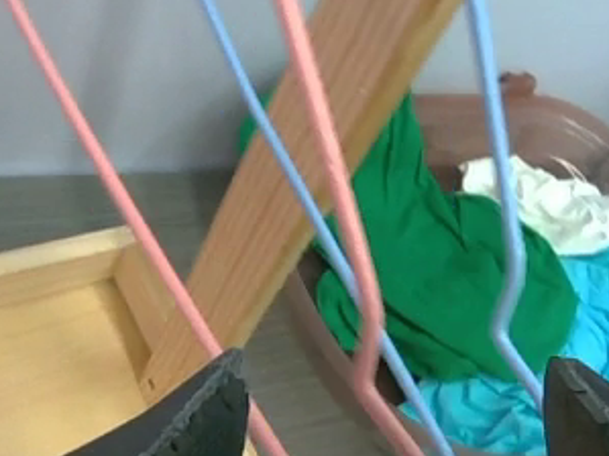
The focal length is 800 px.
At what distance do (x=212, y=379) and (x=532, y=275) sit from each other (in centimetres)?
54.5

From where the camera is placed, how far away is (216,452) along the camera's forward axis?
125 mm

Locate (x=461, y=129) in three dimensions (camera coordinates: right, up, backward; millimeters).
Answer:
(146, 91, -736)

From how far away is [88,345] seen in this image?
56.5cm

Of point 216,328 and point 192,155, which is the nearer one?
point 216,328

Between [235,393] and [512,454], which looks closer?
[235,393]

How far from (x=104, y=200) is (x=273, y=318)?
0.16m

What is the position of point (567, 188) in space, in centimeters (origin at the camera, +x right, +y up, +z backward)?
(24.6, 3.8, -72.8)

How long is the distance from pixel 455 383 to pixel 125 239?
0.26 metres

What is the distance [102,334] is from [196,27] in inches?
8.67

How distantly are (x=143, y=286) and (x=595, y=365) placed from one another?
356mm

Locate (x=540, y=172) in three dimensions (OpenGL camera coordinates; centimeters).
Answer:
(22.4, 5.3, -74.0)

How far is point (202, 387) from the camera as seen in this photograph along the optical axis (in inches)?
5.16

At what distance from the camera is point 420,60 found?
281 millimetres

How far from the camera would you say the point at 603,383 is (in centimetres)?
12.3

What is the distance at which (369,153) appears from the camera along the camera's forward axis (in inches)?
26.91

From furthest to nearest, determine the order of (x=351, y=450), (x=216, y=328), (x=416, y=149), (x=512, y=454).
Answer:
(x=416, y=149) → (x=351, y=450) → (x=512, y=454) → (x=216, y=328)

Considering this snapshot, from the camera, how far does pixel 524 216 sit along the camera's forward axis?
0.69 metres

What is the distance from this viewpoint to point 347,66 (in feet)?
0.97

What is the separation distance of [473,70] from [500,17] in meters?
0.06

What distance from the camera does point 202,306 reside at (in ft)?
1.44

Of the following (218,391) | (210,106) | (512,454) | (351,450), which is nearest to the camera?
(218,391)

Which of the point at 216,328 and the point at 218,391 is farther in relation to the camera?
the point at 216,328
